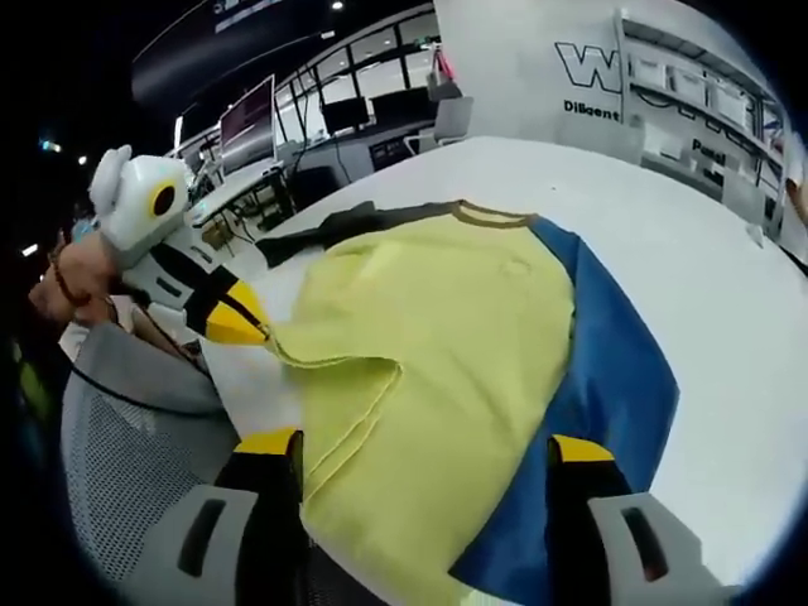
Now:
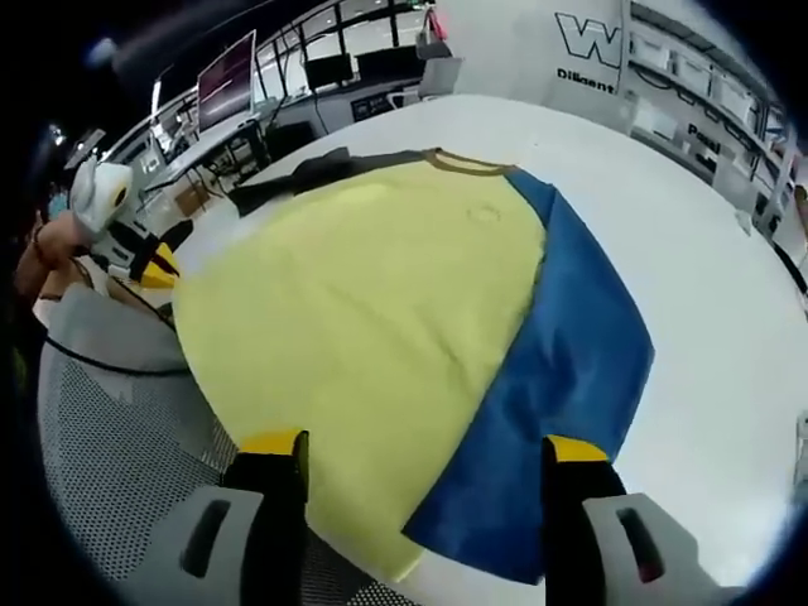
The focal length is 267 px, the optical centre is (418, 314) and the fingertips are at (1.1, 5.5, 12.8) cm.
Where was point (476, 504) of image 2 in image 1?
[520, 546]
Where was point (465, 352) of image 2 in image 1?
[508, 409]
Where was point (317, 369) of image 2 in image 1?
[361, 424]
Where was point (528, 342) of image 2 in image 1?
[566, 396]
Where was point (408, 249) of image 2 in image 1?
[442, 308]
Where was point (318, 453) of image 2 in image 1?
[367, 505]
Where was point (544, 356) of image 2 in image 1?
[581, 407]
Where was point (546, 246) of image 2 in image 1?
[575, 299]
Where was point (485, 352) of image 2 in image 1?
[528, 408]
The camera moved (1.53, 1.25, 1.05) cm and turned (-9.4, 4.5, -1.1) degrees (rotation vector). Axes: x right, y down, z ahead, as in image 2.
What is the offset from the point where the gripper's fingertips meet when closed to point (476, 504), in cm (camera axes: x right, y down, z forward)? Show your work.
Same point in image 1: (520, 546)
Lens distortion: too large to triangulate
Estimated depth ≈ 11.4 cm
Right of the camera ≈ 3.1 cm
Down from the camera ≈ 10.2 cm
From the fingertips = (right, down, depth) - fingertips = (3.1, 10.2, 11.4) - (1.1, 5.5, 12.8) = (2.0, 4.7, -1.4) cm
Would the fingertips close on that exact spot? no
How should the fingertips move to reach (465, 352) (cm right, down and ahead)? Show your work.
Same point in image 1: (508, 409)
Lens distortion: too large to triangulate
Estimated depth ≈ 16.9 cm
Right of the camera = (x - centre x) * depth / focal length = (465 - 418) * 16.9 / 267 = 3.0 cm
Down from the camera = (y - centre y) * depth / focal length = (352 - 314) * 16.9 / 267 = 2.4 cm
From the fingertips = (right, down, depth) - fingertips = (3.0, 2.4, 16.9) - (1.1, 5.5, 12.8) = (1.9, -3.1, 4.1) cm
Would the fingertips close on that exact spot? no
